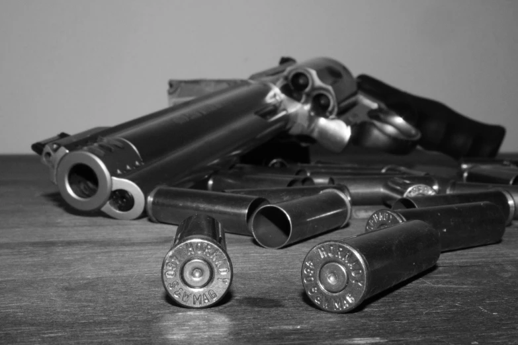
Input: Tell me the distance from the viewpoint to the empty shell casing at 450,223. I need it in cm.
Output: 20.4 cm
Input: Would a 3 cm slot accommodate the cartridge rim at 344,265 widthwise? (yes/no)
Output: yes
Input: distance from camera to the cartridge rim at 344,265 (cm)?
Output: 16.8 cm
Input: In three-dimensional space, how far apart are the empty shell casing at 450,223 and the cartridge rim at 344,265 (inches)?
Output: 1.8 in
